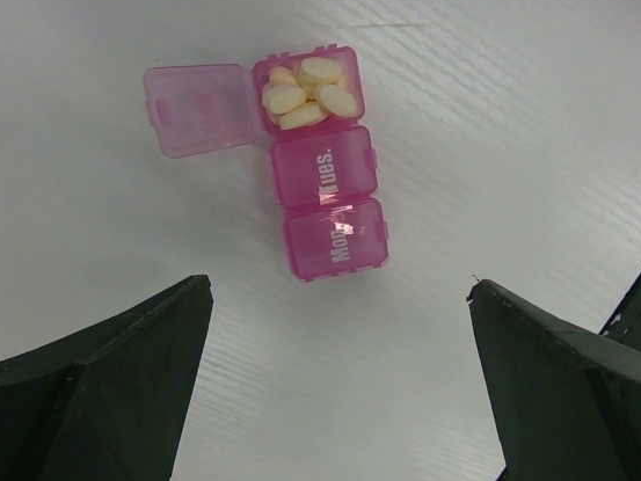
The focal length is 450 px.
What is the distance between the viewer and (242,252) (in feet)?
0.65

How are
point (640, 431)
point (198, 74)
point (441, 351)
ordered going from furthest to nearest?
1. point (441, 351)
2. point (198, 74)
3. point (640, 431)

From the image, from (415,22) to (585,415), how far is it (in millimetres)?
161

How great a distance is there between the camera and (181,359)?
0.414 feet

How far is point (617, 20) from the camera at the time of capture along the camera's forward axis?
19.4 cm

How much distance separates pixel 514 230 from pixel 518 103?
0.189 feet

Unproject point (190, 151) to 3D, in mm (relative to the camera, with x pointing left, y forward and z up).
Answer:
(42, 148, 29)

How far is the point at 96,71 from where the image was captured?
17.4cm

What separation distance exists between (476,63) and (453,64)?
11 millimetres

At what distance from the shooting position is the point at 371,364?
217 millimetres

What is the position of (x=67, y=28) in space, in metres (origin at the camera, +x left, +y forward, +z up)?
(0.094, 0.169, 0.079)

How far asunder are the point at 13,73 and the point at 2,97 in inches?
0.40

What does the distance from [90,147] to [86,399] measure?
0.420 feet

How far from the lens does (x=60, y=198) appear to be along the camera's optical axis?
0.18 metres

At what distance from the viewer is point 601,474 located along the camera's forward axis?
7.4cm

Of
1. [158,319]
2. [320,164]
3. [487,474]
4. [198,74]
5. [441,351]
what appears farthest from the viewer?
[487,474]

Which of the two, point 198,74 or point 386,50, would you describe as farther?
point 386,50

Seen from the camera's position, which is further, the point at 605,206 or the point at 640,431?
the point at 605,206

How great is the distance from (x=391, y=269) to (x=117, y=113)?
0.13 metres

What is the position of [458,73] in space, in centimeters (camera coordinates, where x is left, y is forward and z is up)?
(-5.9, 19.1, 7.2)

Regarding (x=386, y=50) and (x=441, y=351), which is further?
(x=441, y=351)

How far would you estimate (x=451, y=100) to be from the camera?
0.19 metres

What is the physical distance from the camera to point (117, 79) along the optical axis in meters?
0.17
